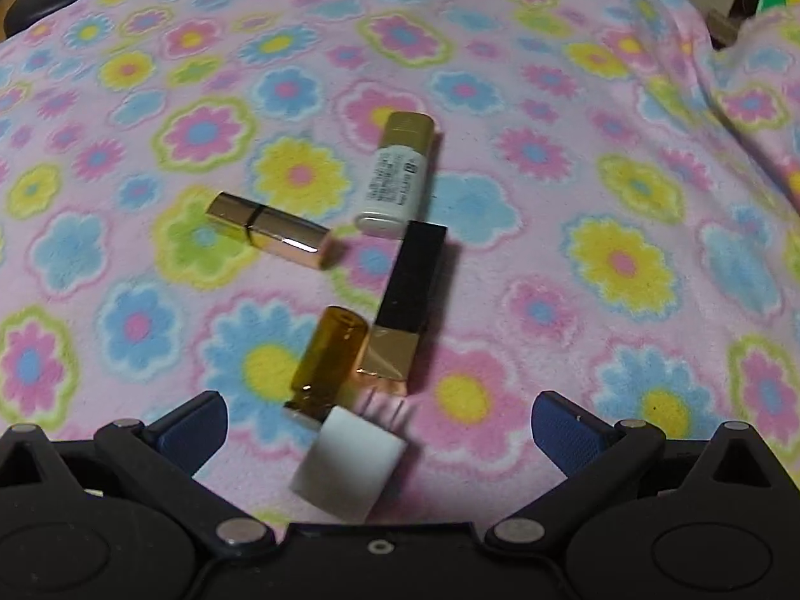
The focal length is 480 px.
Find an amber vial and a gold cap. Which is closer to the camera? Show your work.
Amber vial: at (326, 359), depth ≈ 19.1 cm
Gold cap: at (410, 129), depth ≈ 25.9 cm
Depths: 19.1 < 25.9
Answer: amber vial
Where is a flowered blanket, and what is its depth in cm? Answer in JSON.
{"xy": [626, 266], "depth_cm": 22.4}
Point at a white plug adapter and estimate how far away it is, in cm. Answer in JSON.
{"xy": [349, 470], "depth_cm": 16.7}
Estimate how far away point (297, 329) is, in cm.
21.6
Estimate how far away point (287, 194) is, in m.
0.259
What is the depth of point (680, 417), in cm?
18.2
